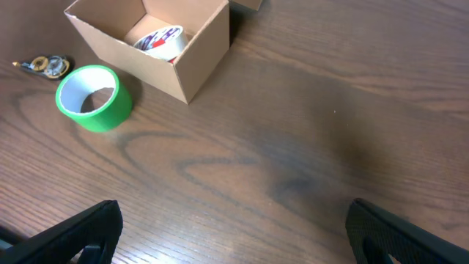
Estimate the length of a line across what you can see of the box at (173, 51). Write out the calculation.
True size ≈ 22.0 cm
Edge pixels: (94, 51), (226, 51)
Size in the image = 226 - 94 = 132 px
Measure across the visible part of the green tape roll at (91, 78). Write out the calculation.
True size ≈ 10.0 cm
Edge pixels: (72, 73), (116, 126)
Size in the image = sqrt((116 - 72)^2 + (126 - 73)^2) = 69 px
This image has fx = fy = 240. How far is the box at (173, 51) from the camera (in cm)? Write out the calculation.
Depth = focal length * true size / size in the image = 240 * 22.0 / 132 = 40.0 cm
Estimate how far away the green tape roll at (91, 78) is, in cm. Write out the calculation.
Depth = focal length * true size / size in the image = 240 * 10.0 / 69 = 34.8 cm
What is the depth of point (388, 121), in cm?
36.7
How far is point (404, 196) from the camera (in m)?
0.321
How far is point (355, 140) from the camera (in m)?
0.354
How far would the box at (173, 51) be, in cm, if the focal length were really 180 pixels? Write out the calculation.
Depth = focal length * true size / size in the image = 180 * 22.0 / 132 = 30.0 cm
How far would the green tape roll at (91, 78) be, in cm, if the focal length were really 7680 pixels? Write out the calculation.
Depth = focal length * true size / size in the image = 7680 * 10.0 / 69 = 1113.0 cm
